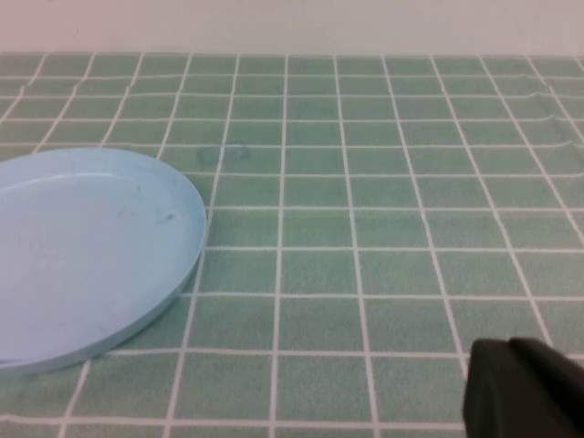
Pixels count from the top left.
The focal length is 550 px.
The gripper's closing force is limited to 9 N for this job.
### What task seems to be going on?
Unclear, perhaps handling a plate

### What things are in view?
A light blue plate on a green tiled surface, with a dark object at the lower right edge.

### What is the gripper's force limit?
9 N

### Depth estimate for pixel 18,406, please. In inches, please.
10.8 inches

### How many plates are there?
One

### How much distance separates the camera from the light blue plate located at 87,251 (inches)?
14.0 inches

### Determine whether pixel 267,131 or pixel 349,54 is closer to the camera.
pixel 267,131

